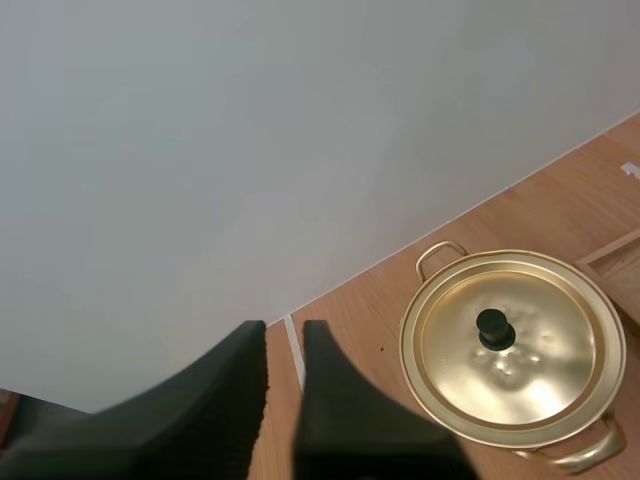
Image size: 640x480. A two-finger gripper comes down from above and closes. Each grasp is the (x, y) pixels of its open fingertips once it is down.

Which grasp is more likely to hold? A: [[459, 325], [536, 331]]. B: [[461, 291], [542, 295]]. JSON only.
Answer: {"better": "A", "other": "misses"}

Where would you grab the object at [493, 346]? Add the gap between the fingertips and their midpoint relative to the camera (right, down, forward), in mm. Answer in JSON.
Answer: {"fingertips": [[467, 347], [530, 329]], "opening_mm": 50, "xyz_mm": [138, 81, 311]}

